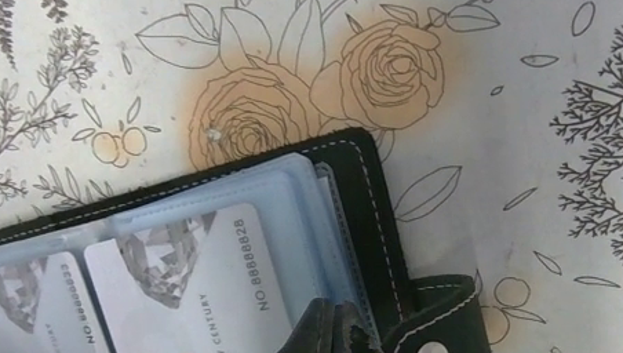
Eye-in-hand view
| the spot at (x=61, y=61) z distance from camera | 7.2 in |
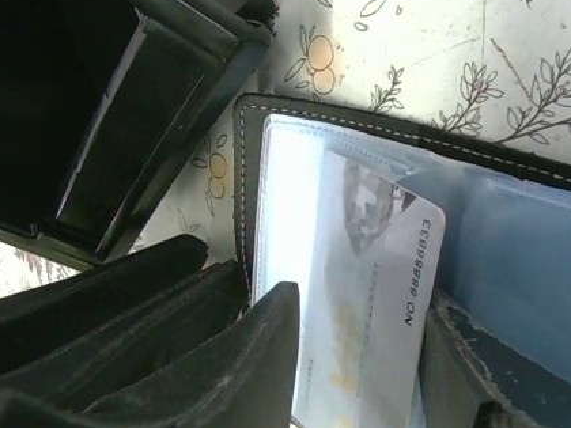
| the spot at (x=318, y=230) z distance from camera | 6.2 in |
